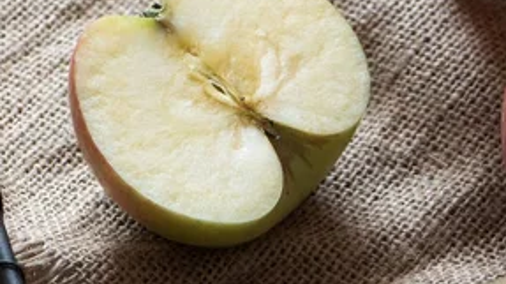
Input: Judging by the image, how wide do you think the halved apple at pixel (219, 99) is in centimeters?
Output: 7.4
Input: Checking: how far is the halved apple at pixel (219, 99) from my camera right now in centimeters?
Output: 59.7
